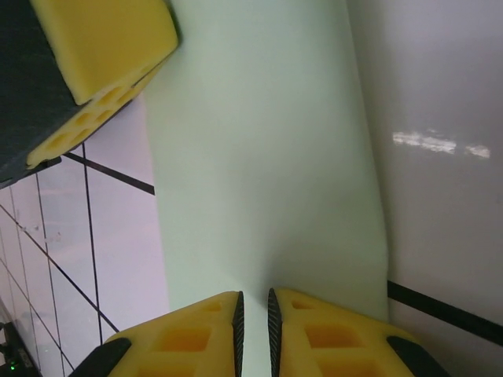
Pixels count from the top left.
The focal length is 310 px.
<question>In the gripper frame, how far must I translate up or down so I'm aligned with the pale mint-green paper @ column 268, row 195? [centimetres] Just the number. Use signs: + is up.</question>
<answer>3.1</answer>
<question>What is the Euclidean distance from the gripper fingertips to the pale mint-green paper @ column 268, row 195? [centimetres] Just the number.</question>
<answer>3.3</answer>
